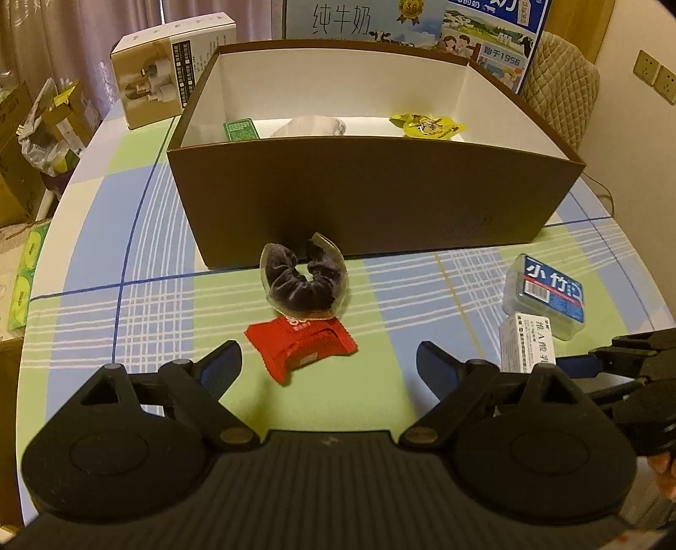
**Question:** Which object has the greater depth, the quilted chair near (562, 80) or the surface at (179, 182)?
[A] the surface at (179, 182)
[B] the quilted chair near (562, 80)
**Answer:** [B]

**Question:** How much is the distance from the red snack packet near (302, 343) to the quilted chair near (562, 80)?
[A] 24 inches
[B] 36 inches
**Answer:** [B]

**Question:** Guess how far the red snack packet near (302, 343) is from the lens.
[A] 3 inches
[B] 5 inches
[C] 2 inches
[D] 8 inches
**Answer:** [D]

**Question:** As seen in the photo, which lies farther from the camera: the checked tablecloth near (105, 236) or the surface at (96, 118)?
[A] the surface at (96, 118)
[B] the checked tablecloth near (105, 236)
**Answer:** [A]

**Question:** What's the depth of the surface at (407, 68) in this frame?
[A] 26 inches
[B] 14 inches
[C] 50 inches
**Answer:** [B]

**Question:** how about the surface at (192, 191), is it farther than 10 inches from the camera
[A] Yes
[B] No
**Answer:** [B]

